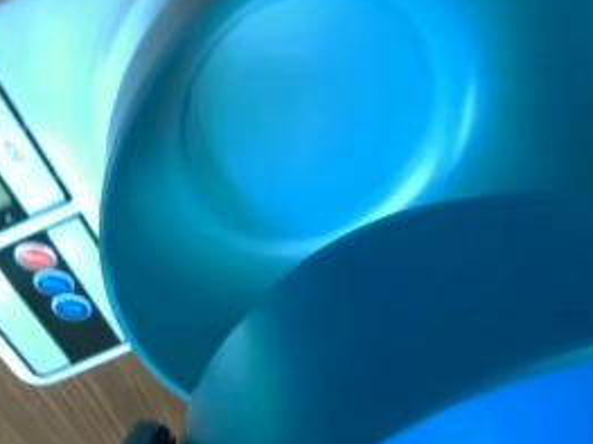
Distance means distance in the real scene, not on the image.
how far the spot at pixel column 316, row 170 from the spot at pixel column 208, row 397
approx. 19.0 cm
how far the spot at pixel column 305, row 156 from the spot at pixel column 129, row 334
approx. 10.2 cm
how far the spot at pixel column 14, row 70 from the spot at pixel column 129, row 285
approx. 8.2 cm
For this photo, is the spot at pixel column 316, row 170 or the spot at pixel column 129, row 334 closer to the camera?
the spot at pixel column 129, row 334
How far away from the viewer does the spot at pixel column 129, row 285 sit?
approx. 21.1 cm
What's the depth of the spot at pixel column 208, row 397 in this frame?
approx. 9.0 cm
